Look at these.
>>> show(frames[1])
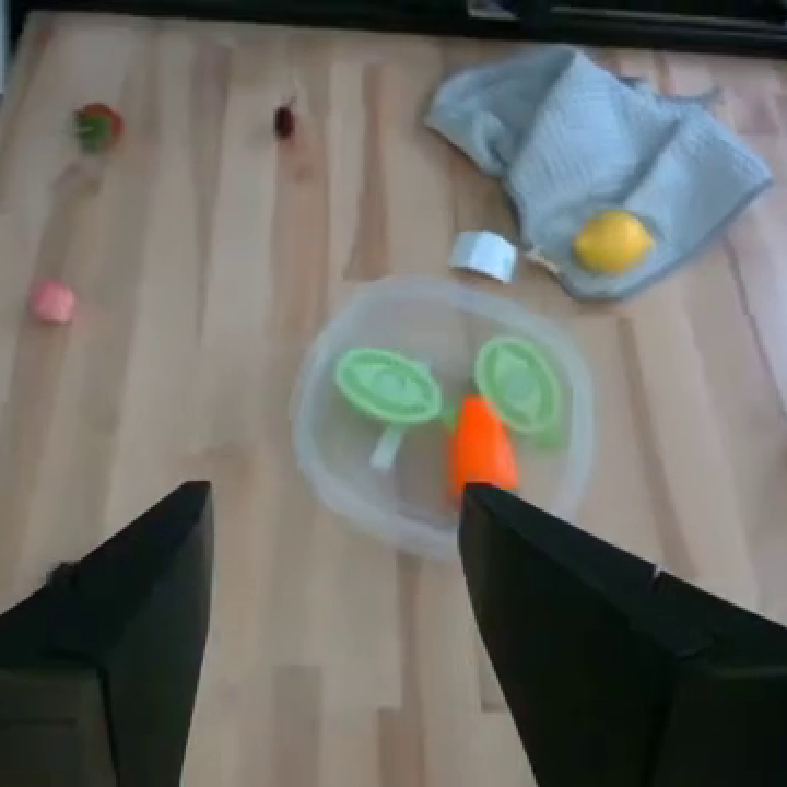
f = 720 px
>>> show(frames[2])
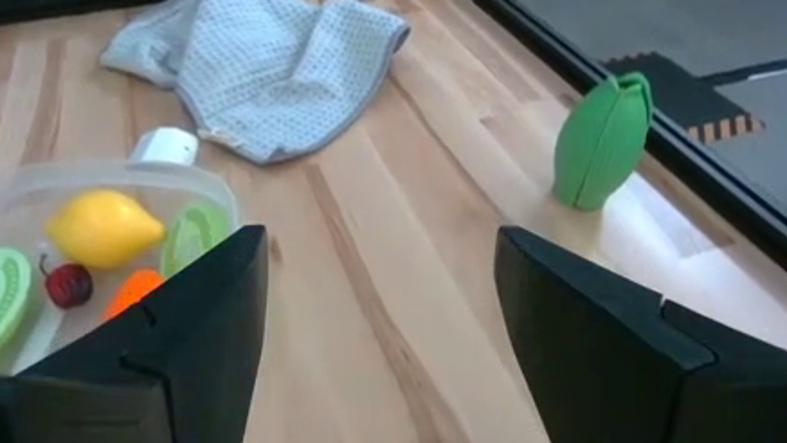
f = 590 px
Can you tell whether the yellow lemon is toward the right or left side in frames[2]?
Left
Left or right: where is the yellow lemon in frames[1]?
Right
